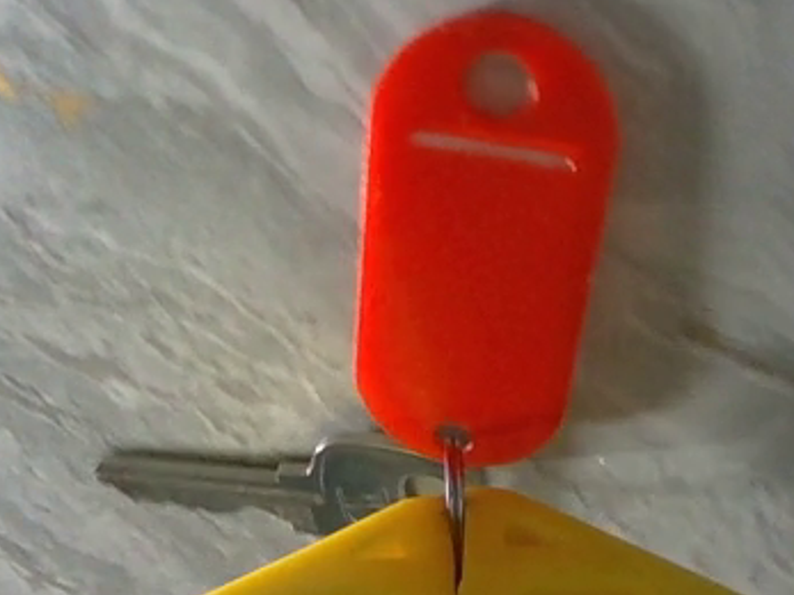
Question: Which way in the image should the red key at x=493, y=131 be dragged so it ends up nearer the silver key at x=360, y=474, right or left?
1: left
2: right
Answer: 1

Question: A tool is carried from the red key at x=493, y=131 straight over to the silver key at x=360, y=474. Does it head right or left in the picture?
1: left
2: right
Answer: 1

